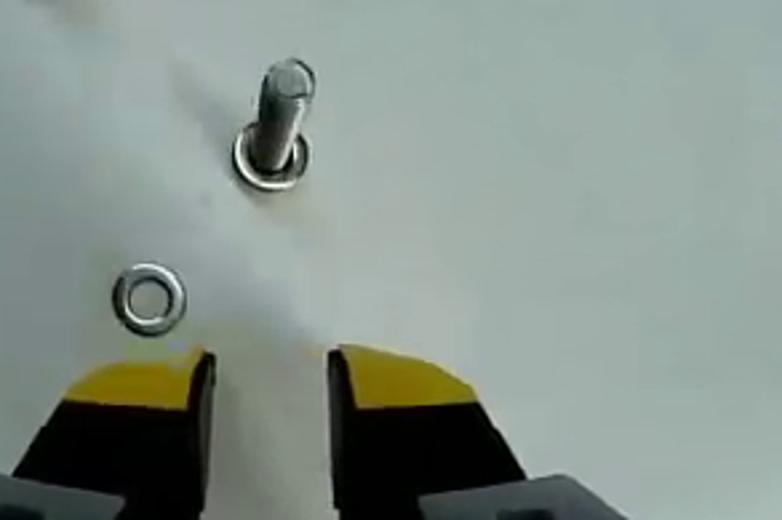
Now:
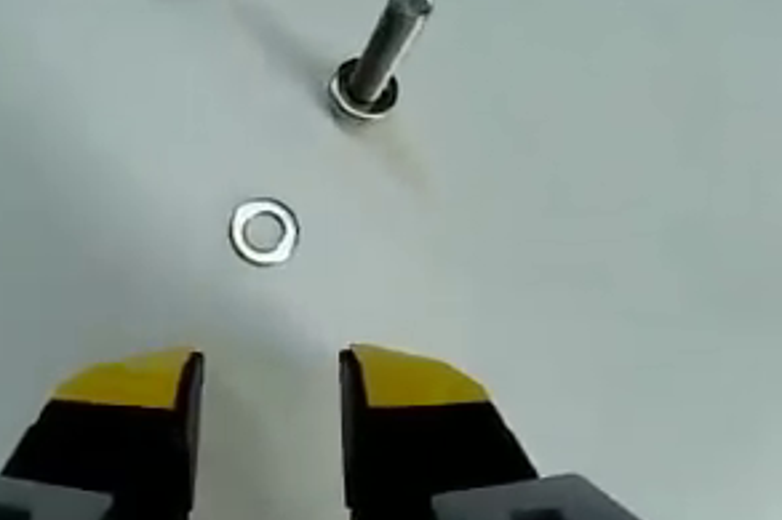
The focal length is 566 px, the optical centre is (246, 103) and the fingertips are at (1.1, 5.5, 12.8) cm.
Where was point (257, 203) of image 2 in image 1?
[144, 270]
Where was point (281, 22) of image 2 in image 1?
[191, 70]
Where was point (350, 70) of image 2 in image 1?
[251, 140]
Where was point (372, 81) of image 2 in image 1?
[273, 152]
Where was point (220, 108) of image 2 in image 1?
[116, 162]
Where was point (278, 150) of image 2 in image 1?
[175, 213]
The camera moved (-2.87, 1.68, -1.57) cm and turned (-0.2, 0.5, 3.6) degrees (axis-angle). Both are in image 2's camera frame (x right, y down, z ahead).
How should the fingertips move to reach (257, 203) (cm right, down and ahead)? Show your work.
Match in image 1: (144, 270)
Lens distortion: small
With the camera's turn undone = (144, 270) rotated by (0.2, -0.5, -3.6) degrees = (150, 274)
Disparity in x = 150 - 257 = -107 px
Pixels from centre = 150 - 246 = -96 px
Depth = (focal length * move right - pixels from centre * move ahead) / disparity = (566 * (-2.87) - (-96) * (-1.57)) / (-107) = (-1624.42 - 150.72) / (-107) = -1775.14 / (-107) = 16.6 cm
Right of the camera = (x - centre x) * depth / focal length = (257 - 246) * 16.6 / 566 = 0.3 cm
Down from the camera = (y - centre y) * depth / focal length = (203 - 103) * 16.6 / 566 = 2.9 cm
Offset = (right, down, depth) - fingertips = (0.3, 2.9, 16.6) - (1.1, 5.5, 12.8) = (-0.8, -2.6, 3.8) cm
If I closed now, would that point be between the fingertips? no
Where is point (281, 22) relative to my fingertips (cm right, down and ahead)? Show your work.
Match in image 1: (191, 70)
Lens distortion: small
With the camera's turn undone = (191, 70) rotated by (0.2, -0.5, -3.6) degrees = (184, 72)
Disparity in x = 184 - 281 = -97 px
Pixels from centre = 184 - 246 = -62 px
Depth = (focal length * move right - pixels from centre * move ahead) / disparity = (566 * (-2.87) - (-62) * (-1.57)) / (-97) = (-1624.42 - 97.34) / (-97) = -1721.76 / (-97) = 17.8 cm
Right of the camera = (x - centre x) * depth / focal length = (281 - 246) * 17.8 / 566 = 1.1 cm
Down from the camera = (y - centre y) * depth / focal length = (22 - 103) * 17.8 / 566 = -2.5 cm
Offset = (right, down, depth) - fingertips = (1.1, -2.5, 17.8) - (1.1, 5.5, 12.8) = (0.0, -8.0, 5.0) cm
If I closed now, would that point be between the fingertips? no
